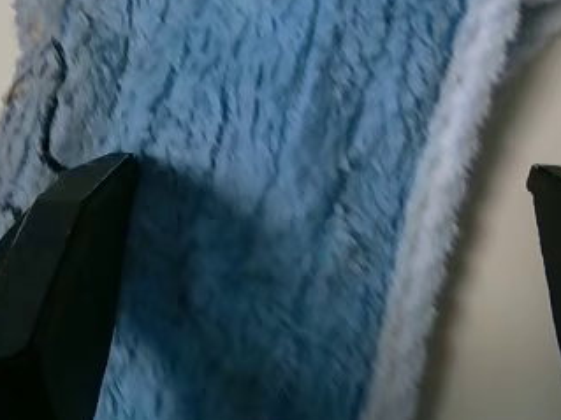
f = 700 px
pixel x=489, y=289 depth estimate: 126 millimeters
depth reading for pixel x=192, y=352: 119 millimeters
measured depth of pixel x=164, y=125: 128 millimeters
camera range to pixel x=254, y=204: 119 millimeters
pixel x=240, y=262 distance from viewpoint: 119 millimeters
pixel x=231, y=331 camera distance: 117 millimeters
pixel x=421, y=292 depth estimate: 110 millimeters
